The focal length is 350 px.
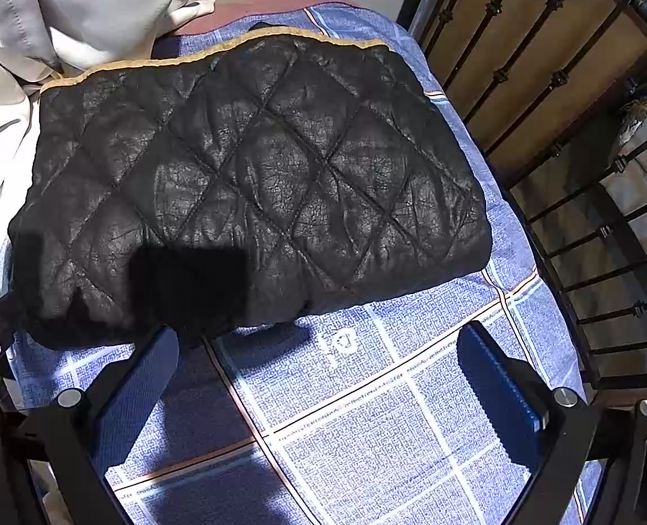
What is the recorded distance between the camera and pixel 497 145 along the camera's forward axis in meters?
0.823

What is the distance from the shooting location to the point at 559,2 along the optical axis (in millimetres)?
415

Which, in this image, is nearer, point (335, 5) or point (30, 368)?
point (30, 368)

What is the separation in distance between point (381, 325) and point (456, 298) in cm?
9.9

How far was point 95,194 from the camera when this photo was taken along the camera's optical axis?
23.6cm

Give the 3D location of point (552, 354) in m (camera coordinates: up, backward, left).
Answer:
(-0.137, -0.401, -0.318)

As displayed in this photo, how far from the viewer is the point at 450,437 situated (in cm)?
34.7

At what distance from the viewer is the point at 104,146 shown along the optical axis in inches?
9.51

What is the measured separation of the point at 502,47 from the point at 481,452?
0.805 metres

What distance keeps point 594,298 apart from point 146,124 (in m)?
1.365

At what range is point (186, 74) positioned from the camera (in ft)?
0.864

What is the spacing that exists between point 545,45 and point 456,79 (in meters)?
0.316

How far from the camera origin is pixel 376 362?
35.3cm

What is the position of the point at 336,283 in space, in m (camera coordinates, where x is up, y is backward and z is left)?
(-0.017, -0.293, -0.011)

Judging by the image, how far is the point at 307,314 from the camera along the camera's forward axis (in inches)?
12.68

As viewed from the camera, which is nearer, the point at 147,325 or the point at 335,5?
the point at 147,325

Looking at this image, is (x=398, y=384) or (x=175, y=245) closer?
(x=175, y=245)
